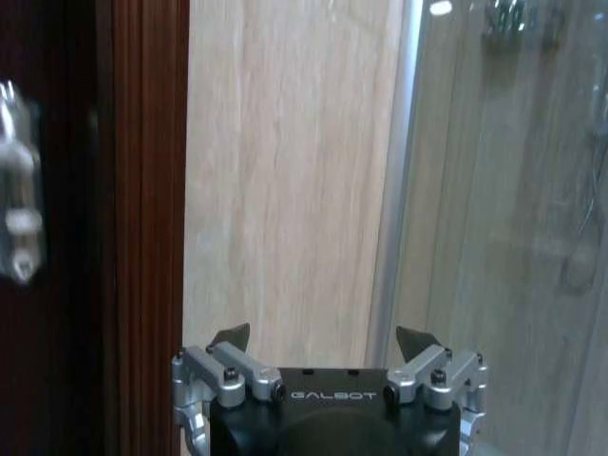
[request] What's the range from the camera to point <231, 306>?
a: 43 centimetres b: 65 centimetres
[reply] a
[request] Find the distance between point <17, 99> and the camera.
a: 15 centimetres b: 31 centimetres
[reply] b
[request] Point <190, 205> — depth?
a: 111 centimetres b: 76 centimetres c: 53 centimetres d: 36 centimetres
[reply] d
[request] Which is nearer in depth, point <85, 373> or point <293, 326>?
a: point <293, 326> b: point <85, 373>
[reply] b
